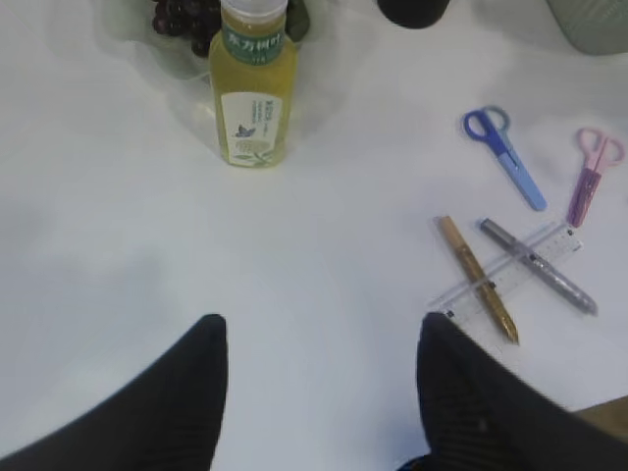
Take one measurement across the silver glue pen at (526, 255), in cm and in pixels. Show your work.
Physical size ≈ 12.9 cm
Opposite edges: (484, 221), (597, 313)
Size in pixels = √((597 - 484)² + (313 - 221)²) = 146 px
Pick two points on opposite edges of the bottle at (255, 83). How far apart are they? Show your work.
Physical size ≈ 5.6 cm
Opposite edges: (212, 83), (292, 83)
Size in pixels = 292 - 212 = 80 px
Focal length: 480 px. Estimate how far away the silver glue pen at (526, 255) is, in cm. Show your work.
Distance = focal length · physical size / size in pixels = 480 · 12.9 / 146 = 42.4 cm
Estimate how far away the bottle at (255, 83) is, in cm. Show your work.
Distance = focal length · physical size / size in pixels = 480 · 5.6 / 80 = 33.6 cm
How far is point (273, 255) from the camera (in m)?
0.43
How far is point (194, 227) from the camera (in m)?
0.43
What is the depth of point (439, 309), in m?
0.43
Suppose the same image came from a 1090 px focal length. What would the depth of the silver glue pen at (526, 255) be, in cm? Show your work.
Distance = focal length · physical size / size in pixels = 1090 · 12.9 / 146 = 96.3 cm
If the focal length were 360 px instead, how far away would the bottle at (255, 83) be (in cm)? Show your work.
Distance = focal length · physical size / size in pixels = 360 · 5.6 / 80 = 25.2 cm
